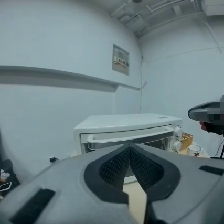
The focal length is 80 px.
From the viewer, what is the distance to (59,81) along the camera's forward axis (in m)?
0.920

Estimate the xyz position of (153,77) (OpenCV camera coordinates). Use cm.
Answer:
(89.2, -74.7, 144.6)

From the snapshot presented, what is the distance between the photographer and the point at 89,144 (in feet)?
0.625

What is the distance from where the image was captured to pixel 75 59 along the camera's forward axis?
0.865 metres

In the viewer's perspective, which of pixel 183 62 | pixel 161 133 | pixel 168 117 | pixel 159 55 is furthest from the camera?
pixel 159 55

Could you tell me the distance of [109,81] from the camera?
126.1cm

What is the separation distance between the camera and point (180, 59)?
0.958 meters

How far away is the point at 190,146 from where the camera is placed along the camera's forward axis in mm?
306

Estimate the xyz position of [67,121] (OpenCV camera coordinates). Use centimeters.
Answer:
(-60.2, 13.3, 103.2)

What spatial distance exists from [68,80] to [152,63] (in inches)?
66.73

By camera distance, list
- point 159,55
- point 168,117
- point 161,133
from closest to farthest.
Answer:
point 161,133 → point 168,117 → point 159,55

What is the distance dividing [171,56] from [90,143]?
193.6 centimetres

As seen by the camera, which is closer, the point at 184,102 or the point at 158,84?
the point at 184,102

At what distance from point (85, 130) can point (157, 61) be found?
191.4 centimetres

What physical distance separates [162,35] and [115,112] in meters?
2.103

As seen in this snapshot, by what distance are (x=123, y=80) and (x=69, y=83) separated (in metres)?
0.909

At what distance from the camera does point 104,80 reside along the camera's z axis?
1207 mm

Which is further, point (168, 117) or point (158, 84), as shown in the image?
point (158, 84)

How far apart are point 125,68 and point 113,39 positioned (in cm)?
64.4

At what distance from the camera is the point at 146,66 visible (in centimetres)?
155.5

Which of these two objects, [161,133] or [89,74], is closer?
[161,133]

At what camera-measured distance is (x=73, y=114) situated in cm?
107.8

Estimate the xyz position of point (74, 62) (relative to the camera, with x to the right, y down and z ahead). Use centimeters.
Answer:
(-49.4, -61.4, 86.8)
